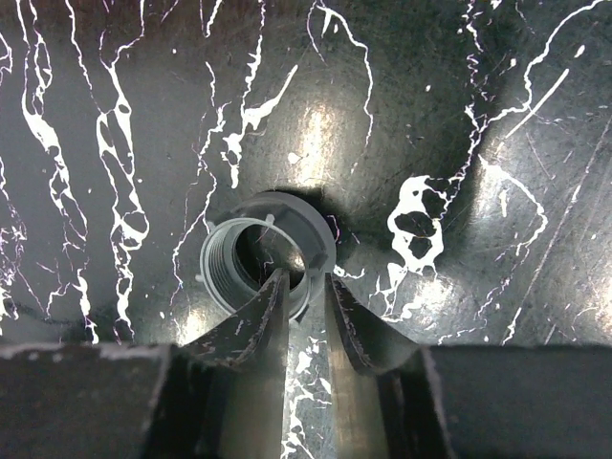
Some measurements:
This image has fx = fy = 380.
Q: Could you estimate how far the point at (581, 265) is from the camera, in centimetres? Round it.
A: 15 centimetres
Q: Could you estimate how far the point at (354, 250) is from the camera, in centimetres? Round it.
A: 18 centimetres
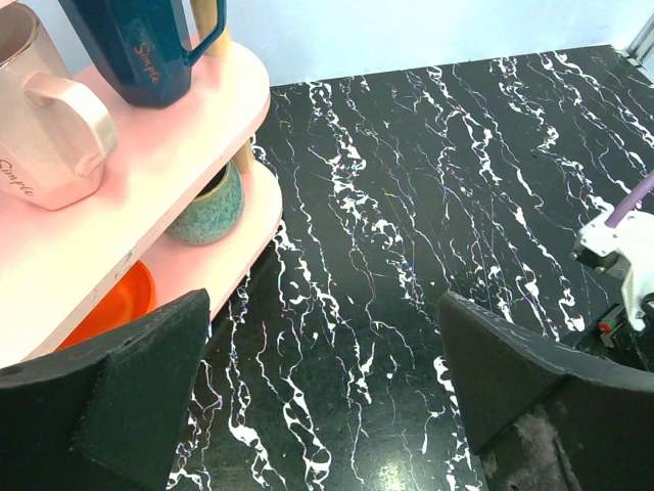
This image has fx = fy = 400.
Q: Could you estimate how far the point at (591, 44) is from the camera, in centimetres? Round it.
A: 76 centimetres
Q: Could you estimate how far the point at (89, 413) is from the camera, in centimetres? Round it.
A: 7 centimetres
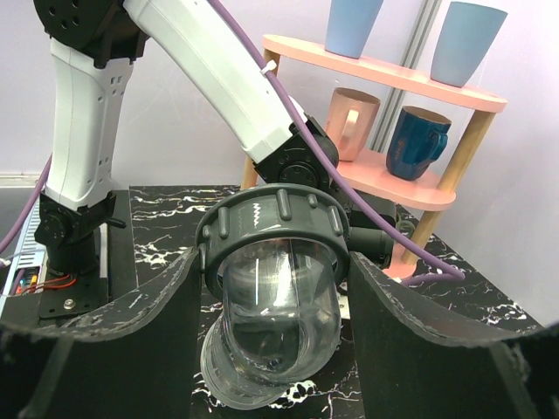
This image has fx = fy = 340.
Q: Could you estimate how far the point at (93, 78) is from the camera, in centimetres? Round it.
A: 34 centimetres
Q: Could you estimate how far the point at (88, 291) is from the camera, in centimetres? Round it.
A: 49 centimetres
